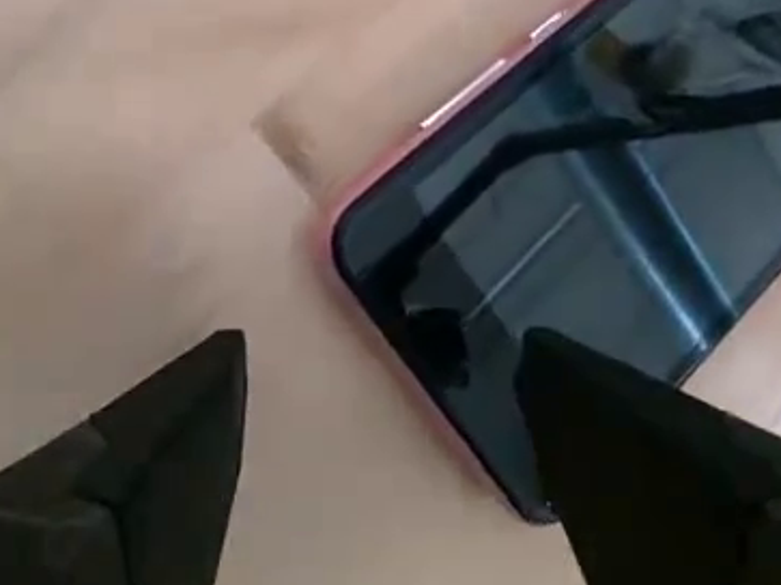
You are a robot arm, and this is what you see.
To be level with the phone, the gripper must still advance 30mm.
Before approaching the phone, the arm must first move 40mm right and 15mm up.
